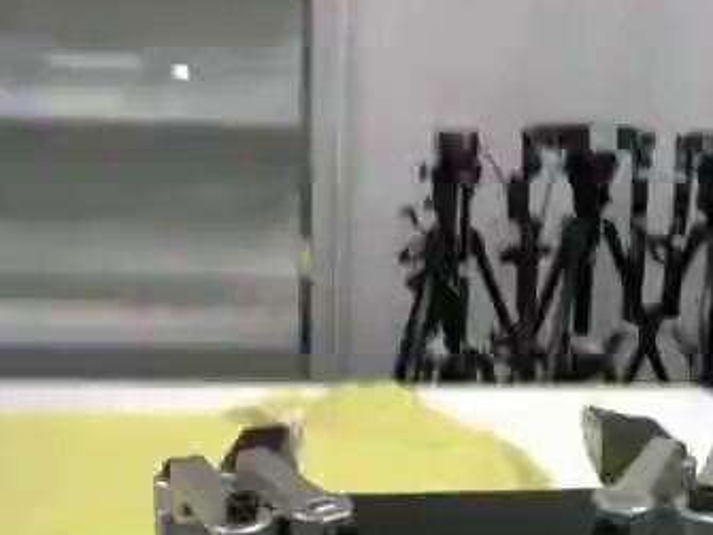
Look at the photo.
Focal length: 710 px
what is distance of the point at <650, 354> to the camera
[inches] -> 52.8
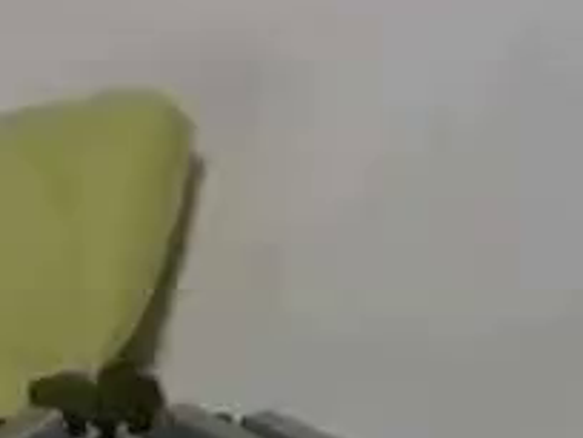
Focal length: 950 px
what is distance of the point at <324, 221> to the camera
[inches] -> 9.0
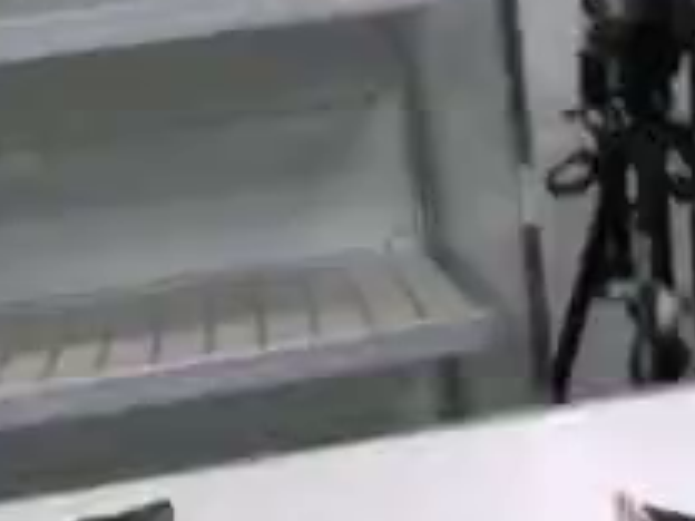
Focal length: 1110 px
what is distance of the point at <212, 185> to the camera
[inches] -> 57.8
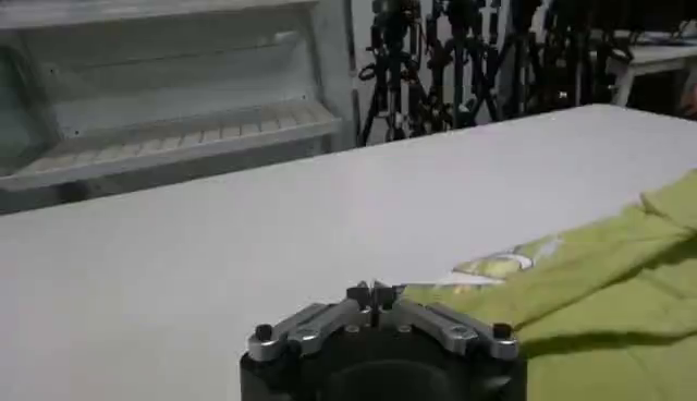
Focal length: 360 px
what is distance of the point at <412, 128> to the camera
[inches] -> 47.2
